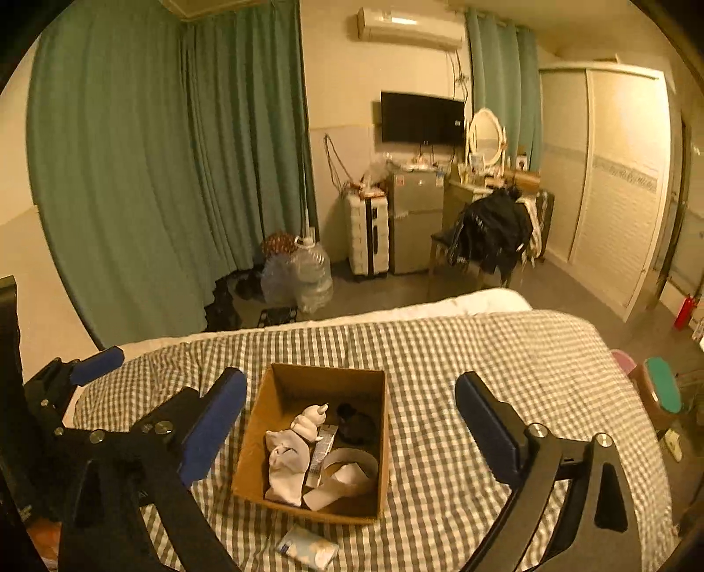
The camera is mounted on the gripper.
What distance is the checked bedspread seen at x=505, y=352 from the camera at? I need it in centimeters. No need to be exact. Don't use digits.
fifty-three centimetres
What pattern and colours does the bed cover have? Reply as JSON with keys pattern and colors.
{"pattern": "checked", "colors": ["white", "dark grey"]}
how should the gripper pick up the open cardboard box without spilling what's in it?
Grip opposite side walls gently so the cardboard doesn't crush, and keep it level while lifting.
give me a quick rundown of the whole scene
It's a bedroom seen over a bed, with an open cardboard box of small items on the bed between dark gripper arms. Behind it are green curtains, a white suitcase, a small fridge, a wall-mounted TV and an air conditioner. On the right there's a chair draped with dark clothing, a vanity mirror and a white sliding-door wardrobe.
